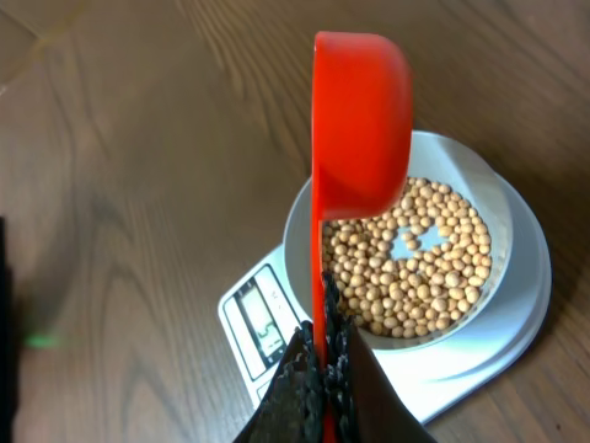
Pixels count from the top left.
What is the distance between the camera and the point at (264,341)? Roughly 28.8 cm from the viewpoint.
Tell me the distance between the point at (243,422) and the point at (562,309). Estimated: 22.4 cm.
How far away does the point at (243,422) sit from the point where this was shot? 29.1 cm, roughly.
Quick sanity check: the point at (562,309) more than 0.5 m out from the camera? No
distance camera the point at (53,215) Maybe 52.5 cm.
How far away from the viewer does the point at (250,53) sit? About 45.3 cm from the camera.
